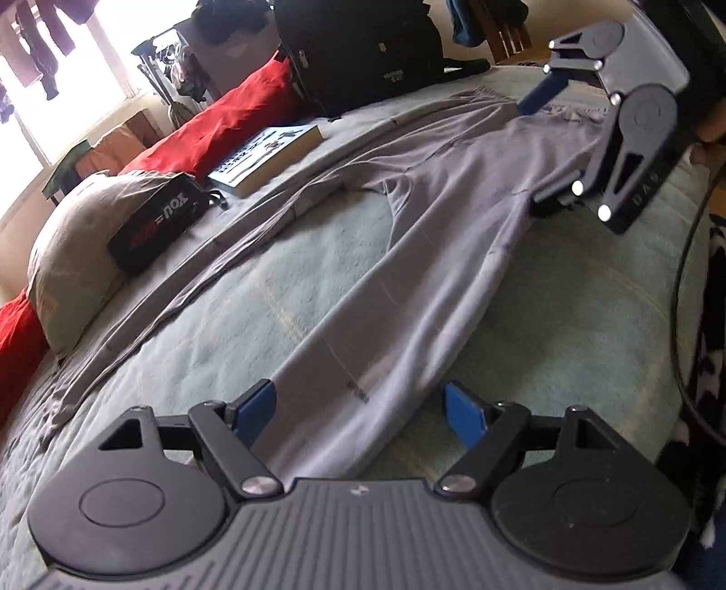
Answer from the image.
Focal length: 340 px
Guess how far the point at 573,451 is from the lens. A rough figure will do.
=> 6cm
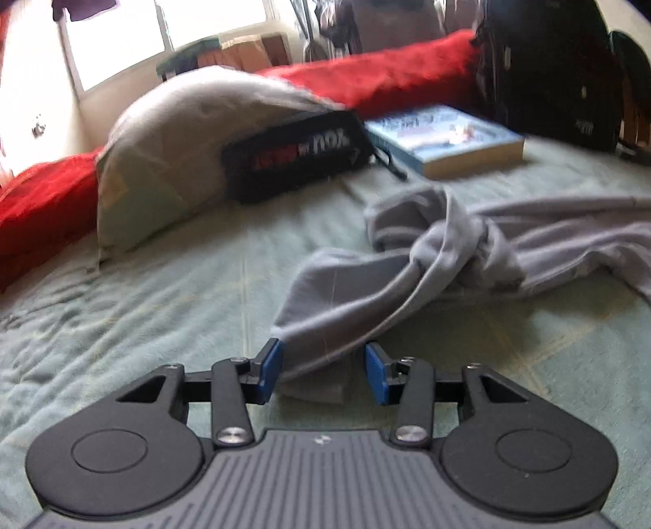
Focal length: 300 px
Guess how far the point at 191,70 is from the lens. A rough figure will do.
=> 122cm
